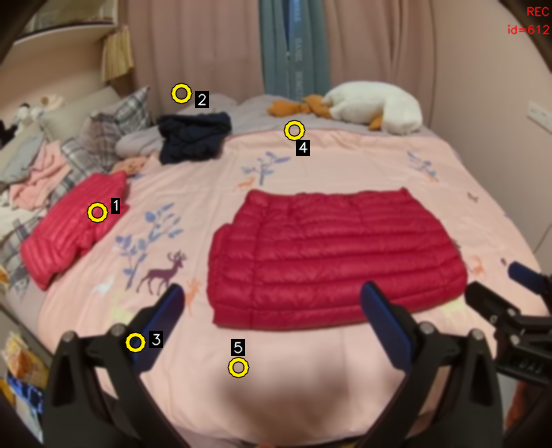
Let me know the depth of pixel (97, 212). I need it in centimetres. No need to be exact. 46
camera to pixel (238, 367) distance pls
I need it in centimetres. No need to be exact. 24
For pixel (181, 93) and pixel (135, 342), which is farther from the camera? pixel (181, 93)
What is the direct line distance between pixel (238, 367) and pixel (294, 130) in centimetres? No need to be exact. 76
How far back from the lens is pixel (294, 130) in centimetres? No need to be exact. 75
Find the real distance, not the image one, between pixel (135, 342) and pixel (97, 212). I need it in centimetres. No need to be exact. 62
